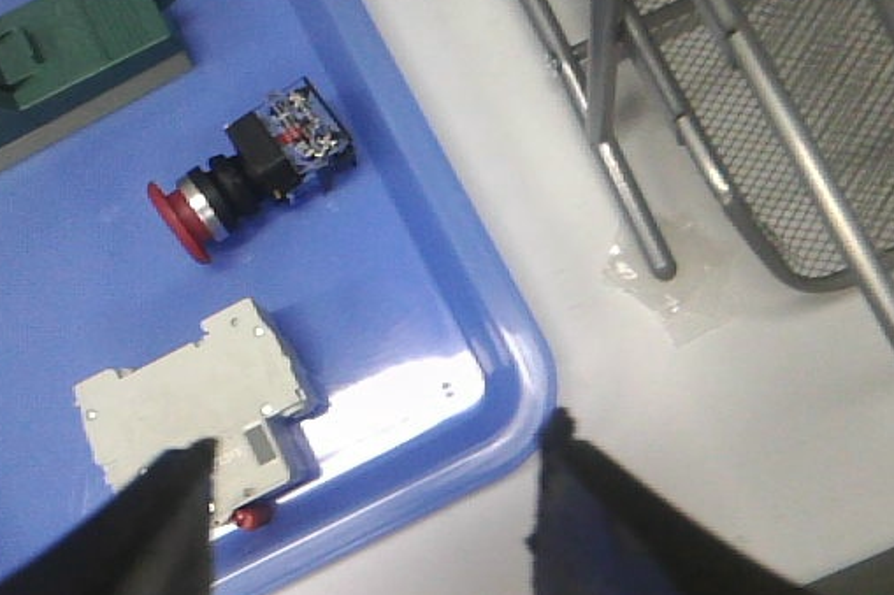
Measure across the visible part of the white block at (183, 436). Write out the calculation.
Real span ≈ 7.9 cm
Endpoints: (105, 477), (302, 376)
Apparent span = √((302 − 105)² + (477 − 376)²) = 221 px
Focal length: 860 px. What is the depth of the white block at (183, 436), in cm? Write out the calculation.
Distance = focal length × real span / apparent span = 860 × 7.9 / 221 = 30.7 cm
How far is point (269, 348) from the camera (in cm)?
30.6
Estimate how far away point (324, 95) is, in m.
0.36
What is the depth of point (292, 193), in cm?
33.4
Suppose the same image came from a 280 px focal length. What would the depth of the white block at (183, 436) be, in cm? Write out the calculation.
Distance = focal length × real span / apparent span = 280 × 7.9 / 221 = 10.0 cm
